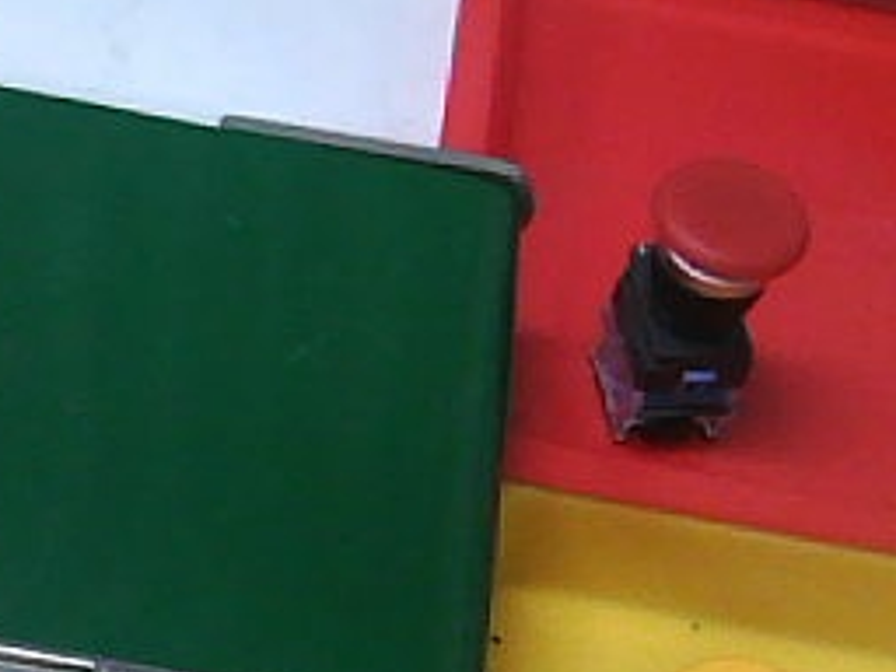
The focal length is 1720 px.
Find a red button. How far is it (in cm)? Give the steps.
Location: (729, 215)
Endpoints: (656, 222), (806, 222)
Apparent size = 806 - 656 = 150 px
True size ≈ 3.6 cm
Depth = focal length × true size / apparent size = 1720 × 3.6 / 150 = 41.3 cm
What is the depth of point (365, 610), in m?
0.351
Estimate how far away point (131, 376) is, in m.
0.378
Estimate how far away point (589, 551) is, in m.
0.428
